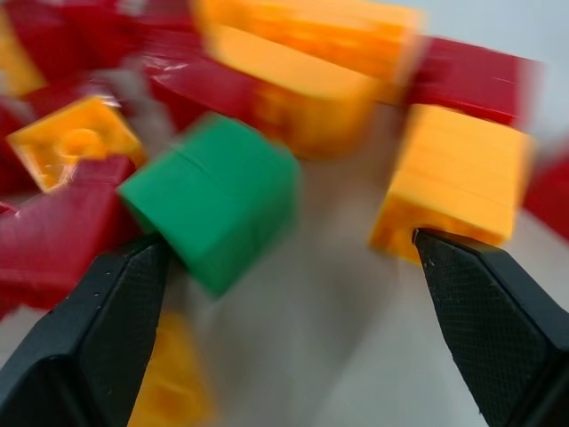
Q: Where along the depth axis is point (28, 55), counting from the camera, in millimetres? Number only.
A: 131
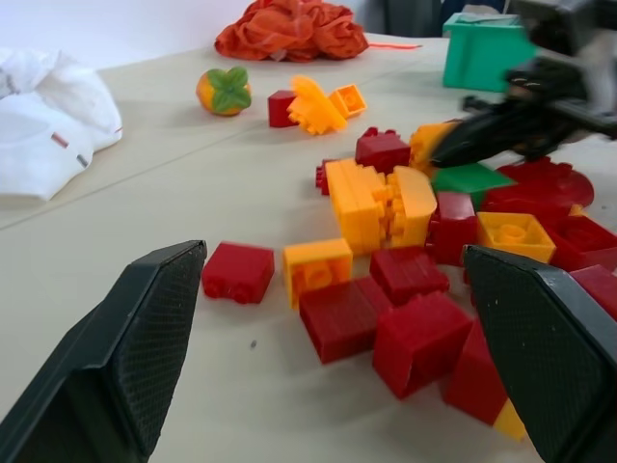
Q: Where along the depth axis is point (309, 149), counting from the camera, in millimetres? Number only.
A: 351
